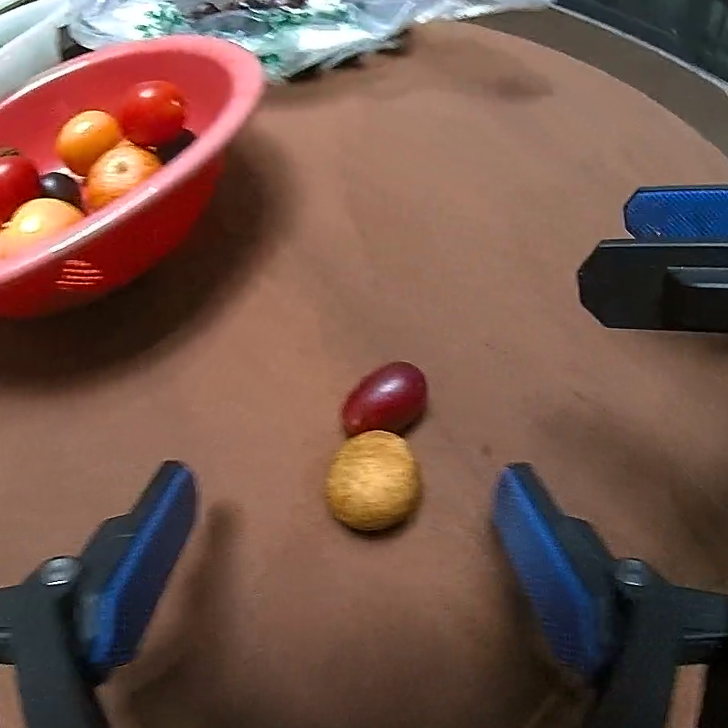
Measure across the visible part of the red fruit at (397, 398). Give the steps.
Actual span ≈ 2.5 cm
Endpoints: (345, 400), (429, 398)
Apparent span = sqrt((429 - 345)^2 + (400 - 398)^2) = 84 px
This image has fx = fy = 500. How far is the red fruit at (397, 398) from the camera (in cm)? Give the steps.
Depth = focal length * actual span / apparent span = 500 * 2.5 / 84 = 14.9 cm
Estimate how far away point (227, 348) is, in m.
0.172
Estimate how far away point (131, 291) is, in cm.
19.2
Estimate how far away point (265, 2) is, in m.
0.306
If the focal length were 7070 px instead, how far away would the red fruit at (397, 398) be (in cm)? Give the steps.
Depth = focal length * actual span / apparent span = 7070 * 2.5 / 84 = 210.4 cm
